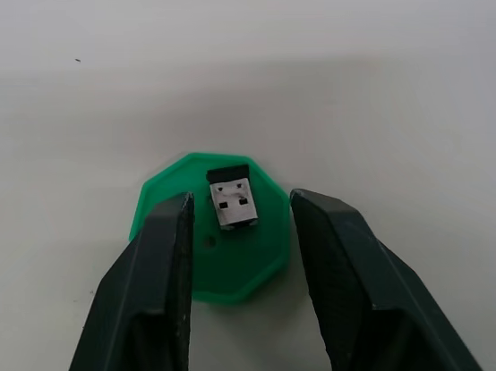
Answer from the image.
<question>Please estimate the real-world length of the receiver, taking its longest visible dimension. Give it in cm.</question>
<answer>2.0 centimeters</answer>
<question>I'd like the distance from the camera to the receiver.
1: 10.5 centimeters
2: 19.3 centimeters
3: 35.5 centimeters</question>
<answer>1</answer>
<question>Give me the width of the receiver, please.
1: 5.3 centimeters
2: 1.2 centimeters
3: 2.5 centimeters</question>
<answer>2</answer>
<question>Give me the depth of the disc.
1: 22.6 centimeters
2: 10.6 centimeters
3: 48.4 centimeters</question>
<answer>2</answer>
